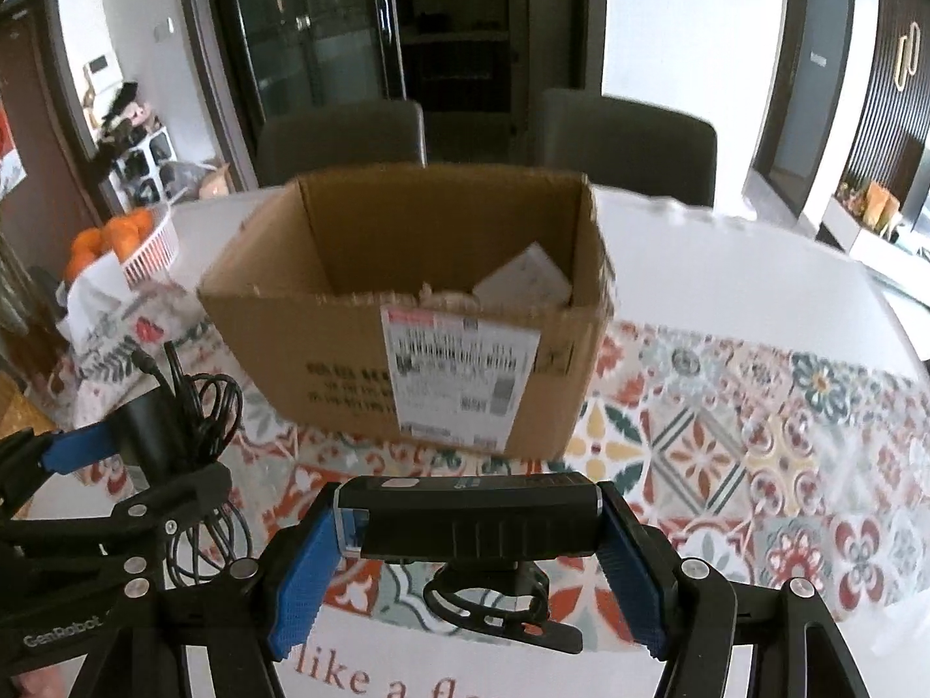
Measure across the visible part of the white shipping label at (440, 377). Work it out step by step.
Real span ≈ 7.4 cm
Endpoints: (389, 369), (523, 390)
Apparent span = √((523 − 389)² + (390 − 369)²) = 136 px
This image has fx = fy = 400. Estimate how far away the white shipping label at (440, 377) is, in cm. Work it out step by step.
Distance from the camera = focal length × real span ÷ apparent span = 400 × 7.4 ÷ 136 = 21.8 cm
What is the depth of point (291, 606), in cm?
6.9
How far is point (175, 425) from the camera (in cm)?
13.4
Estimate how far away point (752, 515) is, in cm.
24.8
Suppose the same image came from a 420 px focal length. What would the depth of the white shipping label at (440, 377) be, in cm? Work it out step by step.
Distance from the camera = focal length × real span ÷ apparent span = 420 × 7.4 ÷ 136 = 22.9 cm
